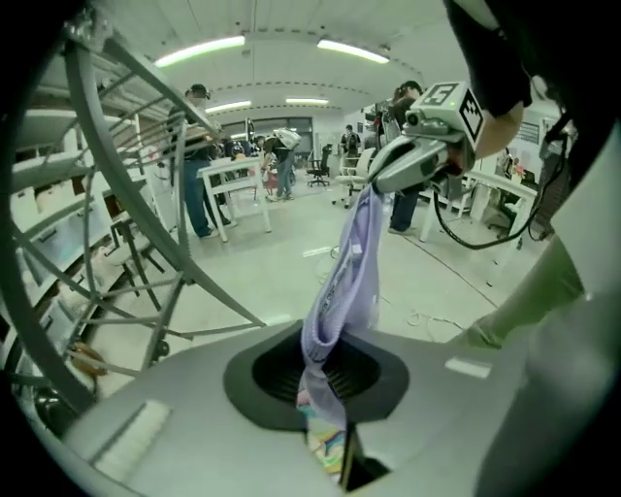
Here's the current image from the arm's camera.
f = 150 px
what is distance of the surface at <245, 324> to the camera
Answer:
23.0 inches
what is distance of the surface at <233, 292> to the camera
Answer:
34.6 inches
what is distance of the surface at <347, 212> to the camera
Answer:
79.5 inches
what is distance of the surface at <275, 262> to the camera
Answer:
44.6 inches
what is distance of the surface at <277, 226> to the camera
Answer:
67.3 inches
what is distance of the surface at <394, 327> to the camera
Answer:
23.5 inches
